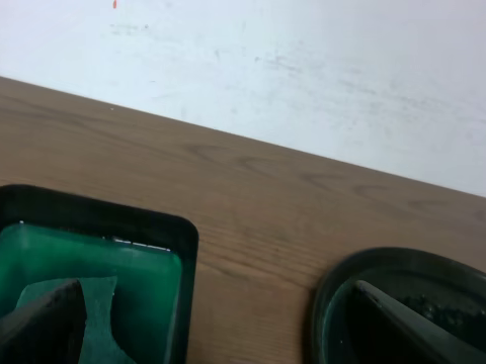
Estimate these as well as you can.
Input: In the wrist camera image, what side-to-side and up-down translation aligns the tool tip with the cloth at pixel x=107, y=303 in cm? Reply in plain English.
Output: 7.8 centimeters left and 11.2 centimeters down, roughly.
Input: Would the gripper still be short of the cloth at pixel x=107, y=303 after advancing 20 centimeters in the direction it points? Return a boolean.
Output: false
